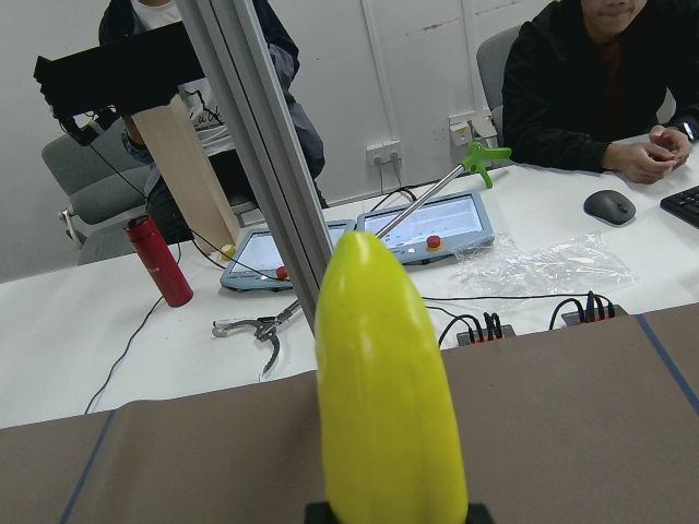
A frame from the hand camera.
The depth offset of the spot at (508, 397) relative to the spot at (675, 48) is -0.60 metres.
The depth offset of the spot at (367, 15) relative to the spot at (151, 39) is 1.16 metres.
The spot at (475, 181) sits 1.28 metres from the camera.
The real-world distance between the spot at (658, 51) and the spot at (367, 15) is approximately 1.32 metres.
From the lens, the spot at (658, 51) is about 1.25 metres away.
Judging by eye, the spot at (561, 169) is 1.23 metres from the camera.
